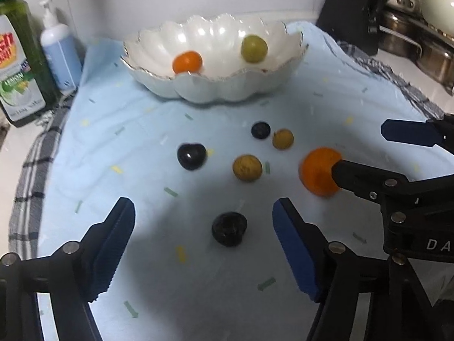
<question>Can you estimate how wide the dark plum actually is? [cm] Tell me briefly.</question>
<answer>2.6 cm</answer>
<question>What's farther from the viewpoint: the dark plum or the light blue cloth? Answer in a sentence.</question>
<answer>The light blue cloth lies farther out.</answer>
<question>Now find how far the light blue cloth at [137, 116] is from the orange at [318, 172]. [cm] Tell me briefly.</question>
<answer>~23.0 cm</answer>
